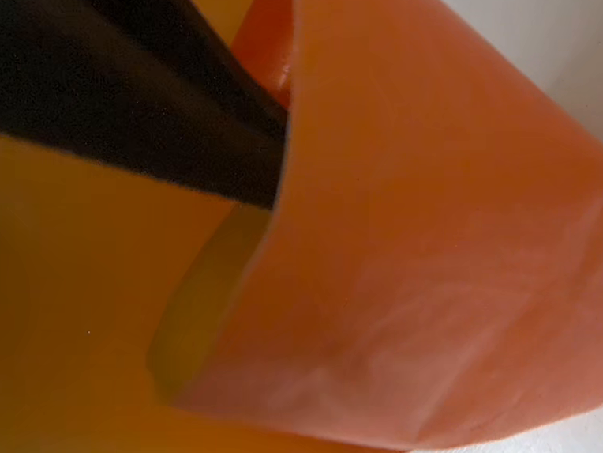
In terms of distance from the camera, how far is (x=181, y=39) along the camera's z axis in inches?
4.62

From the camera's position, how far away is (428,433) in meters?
0.113

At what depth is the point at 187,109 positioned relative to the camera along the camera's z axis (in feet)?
0.301

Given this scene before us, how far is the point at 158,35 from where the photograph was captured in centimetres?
11.8

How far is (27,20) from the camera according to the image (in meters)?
0.078

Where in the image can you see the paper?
(451, 256)

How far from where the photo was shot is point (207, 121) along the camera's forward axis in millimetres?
95

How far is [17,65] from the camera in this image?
8.1 cm

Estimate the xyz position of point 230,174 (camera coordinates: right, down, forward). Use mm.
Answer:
(-10, -8, 97)

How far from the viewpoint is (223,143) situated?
95 mm
